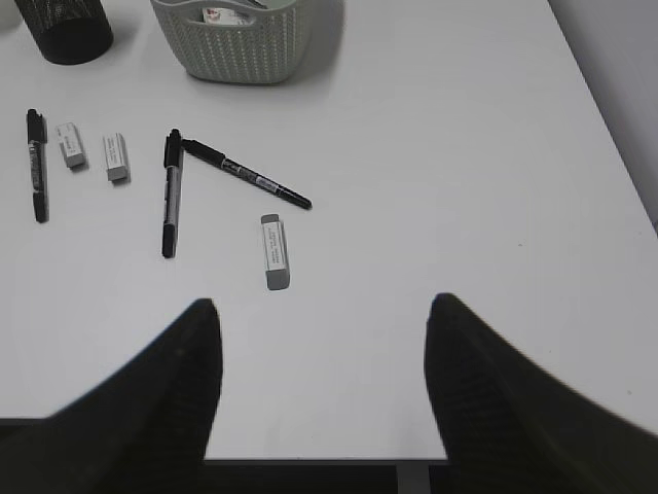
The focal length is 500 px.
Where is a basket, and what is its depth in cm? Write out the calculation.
Position in the image: (261, 51)
Edges: (168, 42), (307, 42)
Span in the image = 307 - 168 = 139 px
True span ≈ 13.5 cm
Depth = focal length × true span / span in the image = 500 × 13.5 / 139 = 48.6 cm
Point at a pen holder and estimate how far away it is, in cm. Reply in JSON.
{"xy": [72, 31], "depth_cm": 52.6}
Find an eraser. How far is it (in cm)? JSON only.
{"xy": [278, 267], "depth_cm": 38.3}
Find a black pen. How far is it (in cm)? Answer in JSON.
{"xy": [195, 148], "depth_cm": 46.3}
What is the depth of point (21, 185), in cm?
44.6
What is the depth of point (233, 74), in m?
0.510
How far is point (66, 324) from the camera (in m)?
0.368
